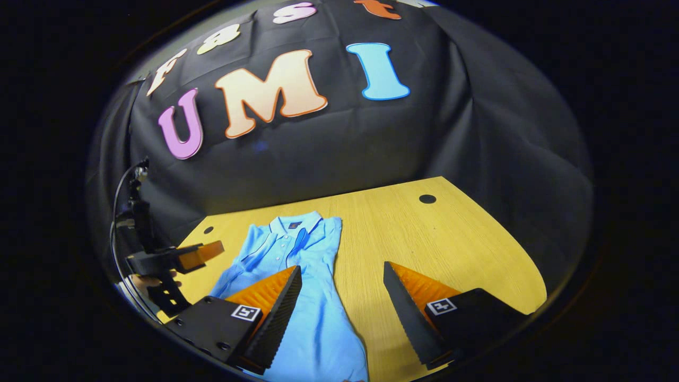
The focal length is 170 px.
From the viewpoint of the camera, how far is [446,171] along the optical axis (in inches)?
24.39

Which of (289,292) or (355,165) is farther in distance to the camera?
(355,165)

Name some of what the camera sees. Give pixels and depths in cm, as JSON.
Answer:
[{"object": "bare table", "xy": [451, 239], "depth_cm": 31.8}]

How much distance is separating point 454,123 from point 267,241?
831mm

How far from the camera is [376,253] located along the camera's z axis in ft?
1.110

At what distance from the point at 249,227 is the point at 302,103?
49.2cm

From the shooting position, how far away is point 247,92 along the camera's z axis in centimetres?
38.4

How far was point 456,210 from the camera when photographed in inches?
15.68

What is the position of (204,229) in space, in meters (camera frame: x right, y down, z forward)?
(-0.579, 0.168, 0.538)

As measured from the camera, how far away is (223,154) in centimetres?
49.1

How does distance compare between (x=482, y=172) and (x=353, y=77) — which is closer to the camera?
(x=353, y=77)

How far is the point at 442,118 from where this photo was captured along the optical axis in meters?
0.504

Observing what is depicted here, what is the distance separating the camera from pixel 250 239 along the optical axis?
43.1cm

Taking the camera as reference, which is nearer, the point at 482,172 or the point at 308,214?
the point at 308,214

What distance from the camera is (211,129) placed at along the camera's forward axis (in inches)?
16.41

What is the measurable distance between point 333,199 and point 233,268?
41.3 centimetres

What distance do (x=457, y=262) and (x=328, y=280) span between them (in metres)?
0.262

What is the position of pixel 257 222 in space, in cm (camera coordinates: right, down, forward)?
(-28.9, 10.7, 54.0)
